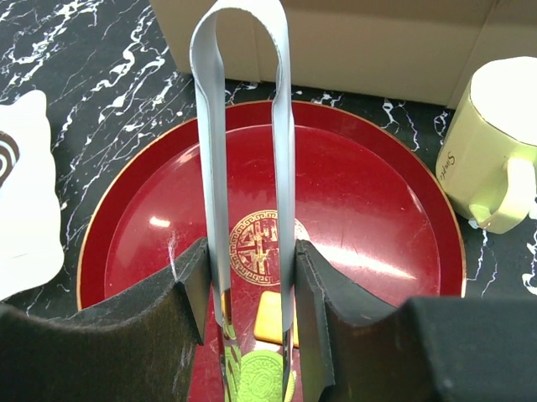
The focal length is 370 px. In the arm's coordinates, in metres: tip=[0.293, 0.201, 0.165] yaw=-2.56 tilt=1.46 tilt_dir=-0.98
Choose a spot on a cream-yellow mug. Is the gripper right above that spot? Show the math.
Cream-yellow mug: at (531, 121)
Where the gripper would land: (252, 247)
Gap right in the image ~ 0.168 m
Gap up in the image ~ 0.097 m
Image right, in the arm's axes = (cos(yaw), sin(yaw)) = (cos(-2.56), sin(-2.56)) = (-0.836, -0.549)
Image up, in the arm's axes = (-sin(yaw), cos(yaw)) = (0.549, -0.836)
Move = gap right * image right + gap up * image up = 0.168 * (-0.836, -0.549) + 0.097 * (0.549, -0.836) = (-0.087, -0.173) m
Target = tip + move = (0.293, 0.201) + (-0.087, -0.173) = (0.206, 0.028) m
Distance to move = sqrt((-0.087)**2 + (-0.173)**2) = 0.194 m
Lined up (within 0.02 m)? 0.194 >= 0.02, so no
